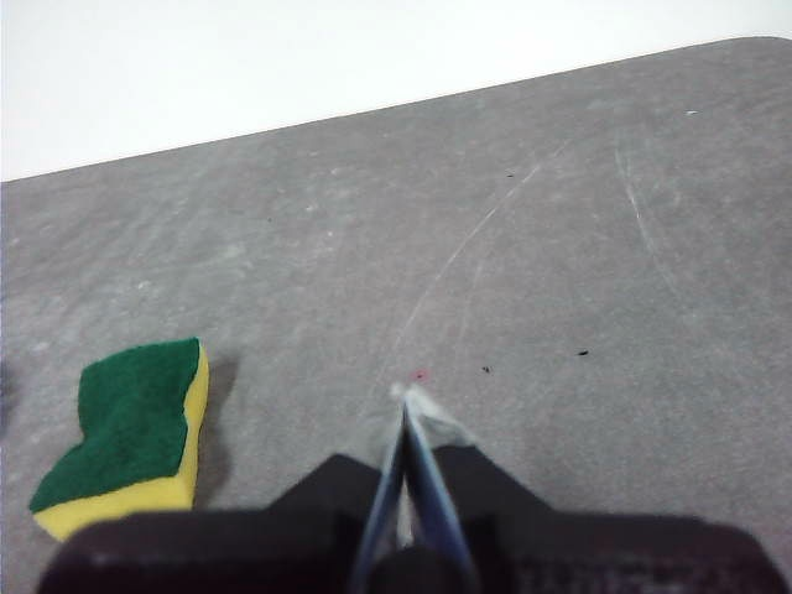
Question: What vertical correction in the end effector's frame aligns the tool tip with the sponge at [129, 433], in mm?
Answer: The gripper should go 86 millimeters down.

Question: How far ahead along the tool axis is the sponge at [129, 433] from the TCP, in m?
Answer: Something like 0.110 meters.

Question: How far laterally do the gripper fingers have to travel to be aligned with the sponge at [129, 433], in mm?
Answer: My estimate is 131 millimeters left.

